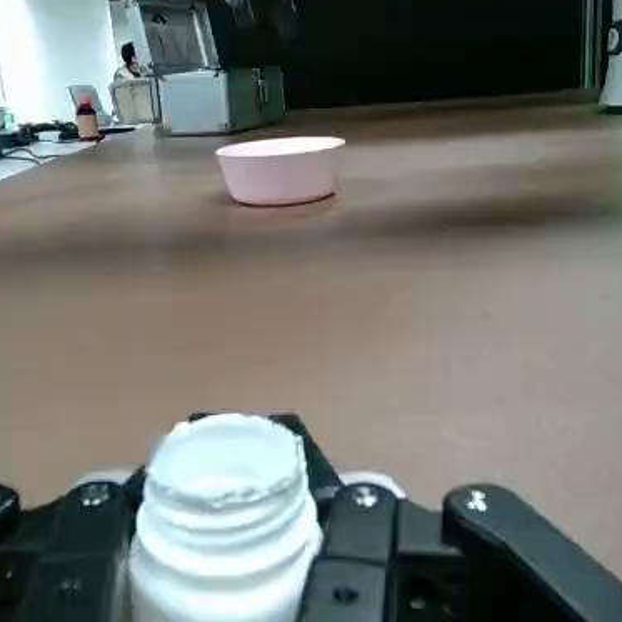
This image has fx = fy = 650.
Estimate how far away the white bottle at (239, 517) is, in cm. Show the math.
Actual span: about 2.9 cm
Opposite edges: (135, 517), (316, 517)
Apparent span = 316 - 135 = 181 px
Distance = focal length * actual span / apparent span = 650 * 2.9 / 181 = 10.4 cm
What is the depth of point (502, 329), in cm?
28.0
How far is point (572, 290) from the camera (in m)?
0.316
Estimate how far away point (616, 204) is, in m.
0.472
